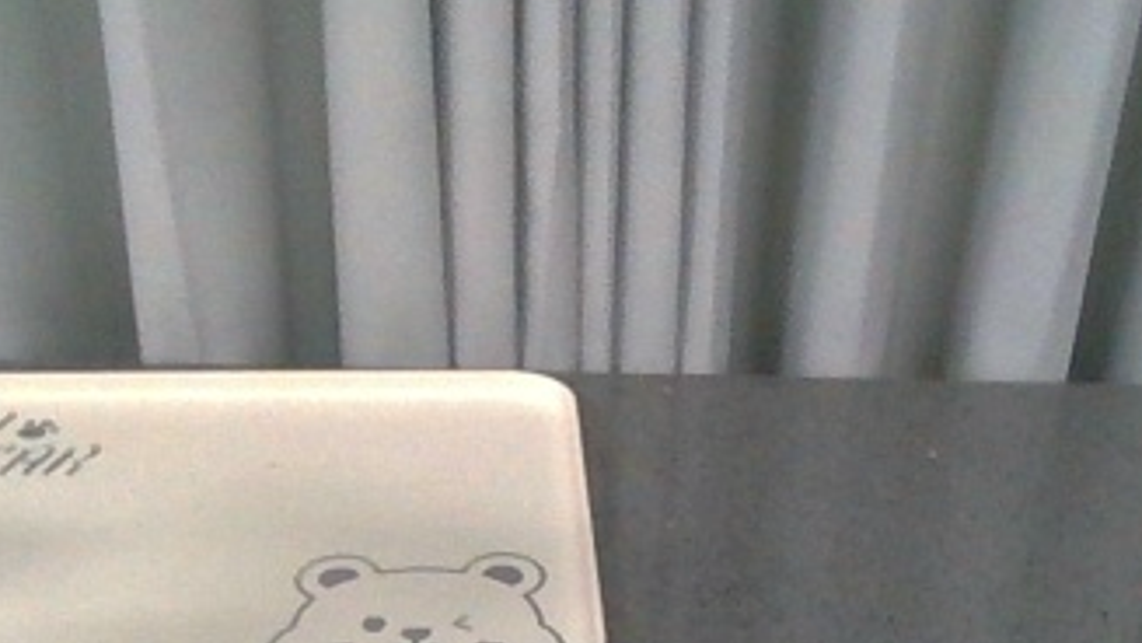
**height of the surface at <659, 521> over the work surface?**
0.0 cm.

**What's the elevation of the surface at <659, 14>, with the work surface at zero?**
19.4 cm.

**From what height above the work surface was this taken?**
30.5 cm.

